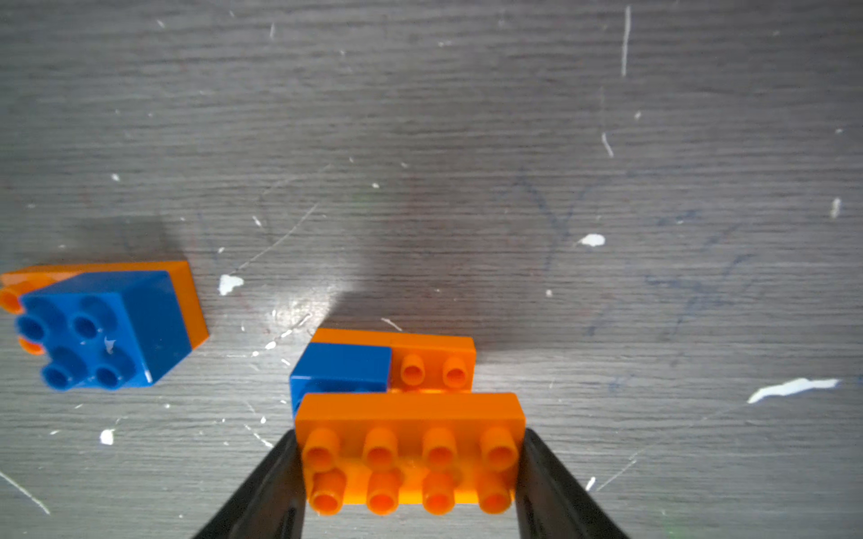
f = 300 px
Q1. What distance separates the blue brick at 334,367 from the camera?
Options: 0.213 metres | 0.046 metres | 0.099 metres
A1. 0.099 metres

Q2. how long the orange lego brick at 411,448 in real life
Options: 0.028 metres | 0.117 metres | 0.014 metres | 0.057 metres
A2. 0.057 metres

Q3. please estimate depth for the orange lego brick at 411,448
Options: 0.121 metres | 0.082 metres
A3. 0.082 metres

